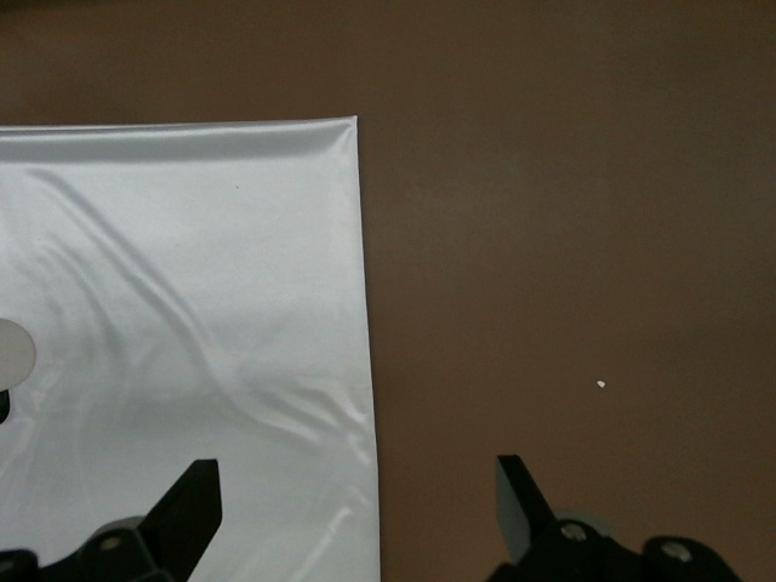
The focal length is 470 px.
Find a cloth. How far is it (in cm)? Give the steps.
Pixel: (182, 261)
Opposite edges: (36, 349), (367, 349)
Apparent size = 367 - 36 = 331 px
True size: about 40.5 cm
Distance = focal length * true size / apparent size = 470 * 40.5 / 331 = 57.5 cm
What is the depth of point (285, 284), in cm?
58.2
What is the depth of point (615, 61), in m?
0.587
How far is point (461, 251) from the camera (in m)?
0.594
